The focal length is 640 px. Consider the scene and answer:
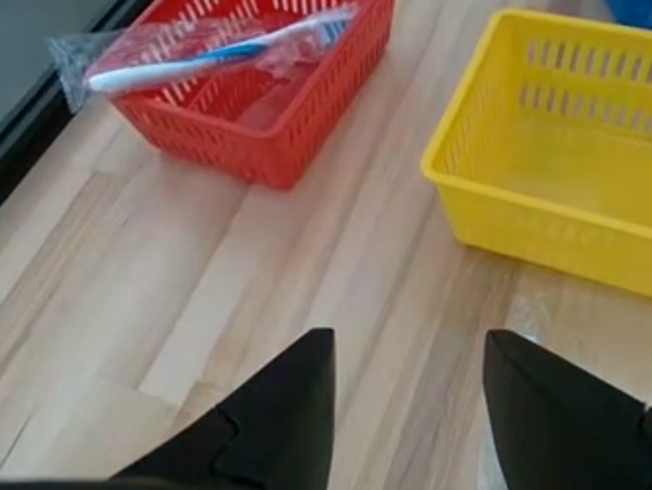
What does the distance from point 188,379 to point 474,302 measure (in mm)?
128

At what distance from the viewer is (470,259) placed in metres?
0.29

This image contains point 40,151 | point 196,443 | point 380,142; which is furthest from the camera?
point 40,151

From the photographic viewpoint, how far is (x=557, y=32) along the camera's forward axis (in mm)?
290

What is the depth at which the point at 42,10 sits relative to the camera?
2.00 m

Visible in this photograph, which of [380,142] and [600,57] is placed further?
[380,142]

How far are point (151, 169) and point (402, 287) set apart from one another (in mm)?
156

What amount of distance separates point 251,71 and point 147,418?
0.18 m

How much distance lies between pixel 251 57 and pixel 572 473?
0.974 feet

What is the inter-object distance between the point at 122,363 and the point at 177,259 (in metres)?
0.06

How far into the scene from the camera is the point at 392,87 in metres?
0.36

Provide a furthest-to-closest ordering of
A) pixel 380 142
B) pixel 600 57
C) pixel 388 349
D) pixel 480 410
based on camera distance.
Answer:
pixel 380 142 > pixel 600 57 > pixel 388 349 > pixel 480 410

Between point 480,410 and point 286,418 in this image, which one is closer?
point 286,418

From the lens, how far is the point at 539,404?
0.08m

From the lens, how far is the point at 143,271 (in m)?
0.31

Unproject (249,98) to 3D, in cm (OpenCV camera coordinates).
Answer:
(-4.2, -8.1, 35.7)

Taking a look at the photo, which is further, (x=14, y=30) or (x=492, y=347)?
(x=14, y=30)

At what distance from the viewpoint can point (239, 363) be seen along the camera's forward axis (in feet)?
0.91

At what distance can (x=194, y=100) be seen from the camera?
1.119ft

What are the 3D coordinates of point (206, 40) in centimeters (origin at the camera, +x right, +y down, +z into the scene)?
(-5.9, -10.3, 32.2)

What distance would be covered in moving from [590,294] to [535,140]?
90 millimetres

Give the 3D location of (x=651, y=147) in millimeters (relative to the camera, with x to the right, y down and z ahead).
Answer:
(161, -48, 306)

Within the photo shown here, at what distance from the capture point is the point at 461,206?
0.841 feet
